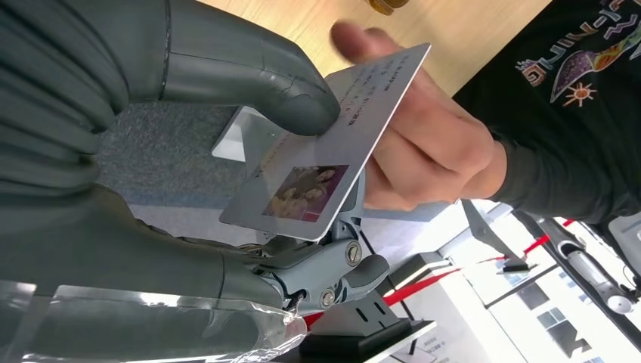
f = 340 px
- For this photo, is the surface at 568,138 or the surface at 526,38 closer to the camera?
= surface at 568,138
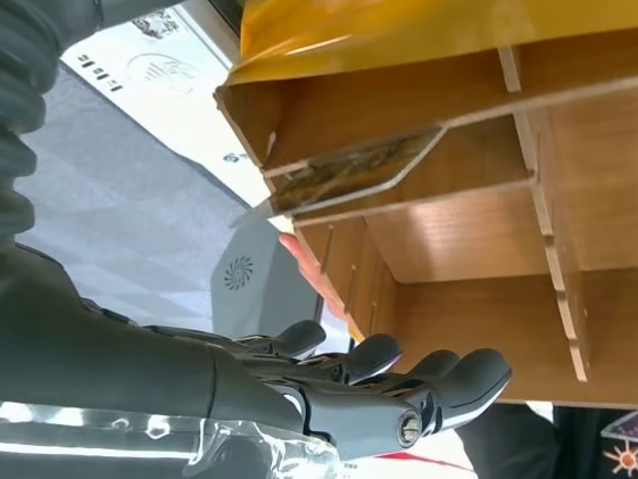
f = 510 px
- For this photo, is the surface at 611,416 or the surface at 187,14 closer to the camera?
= surface at 187,14
